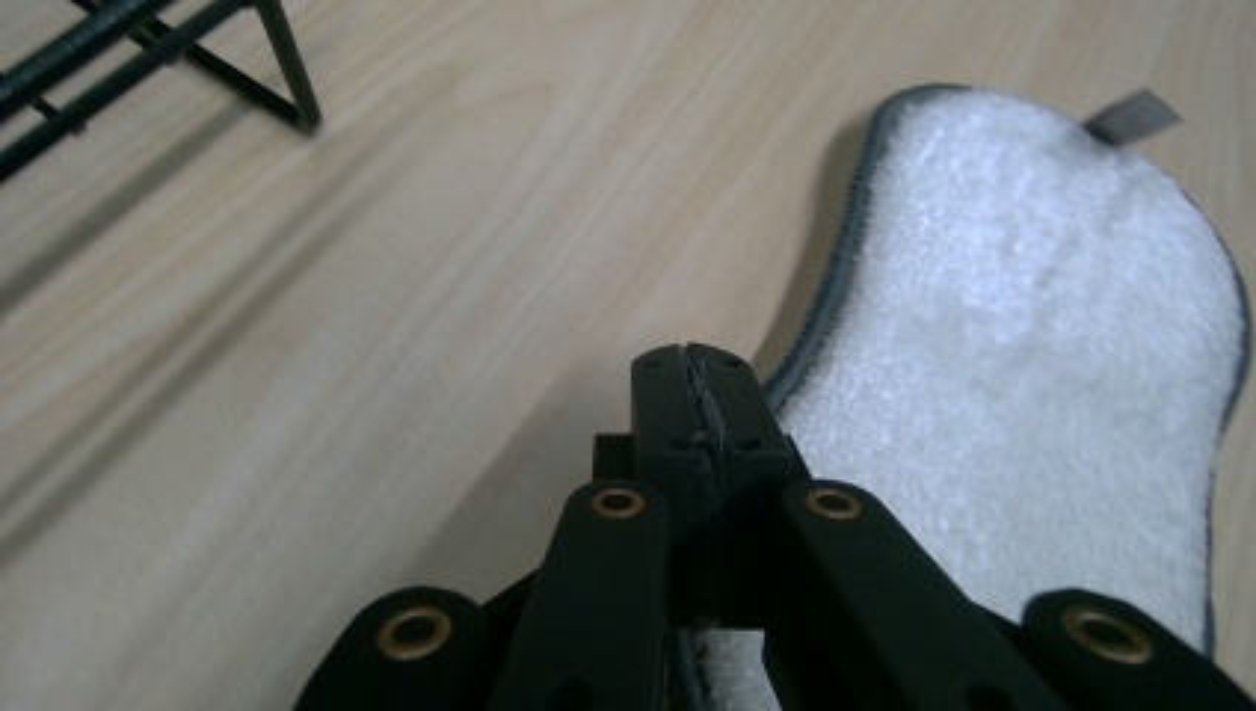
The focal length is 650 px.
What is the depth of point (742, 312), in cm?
13.8
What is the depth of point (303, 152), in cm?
13.6
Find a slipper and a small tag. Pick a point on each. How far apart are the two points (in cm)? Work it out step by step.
Slipper: at (1005, 383), depth ≈ 13.7 cm
Small tag: at (1138, 114), depth ≈ 16.9 cm
Difference in the image plane ≈ 8.9 cm
Depth difference = 16.9 − 13.7 = 3.2 cm
Straight-line distance = √(difference in the image plane² + depth difference²) = √(8.9² + 3.2²) = 9.5 cm
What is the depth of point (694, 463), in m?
0.077
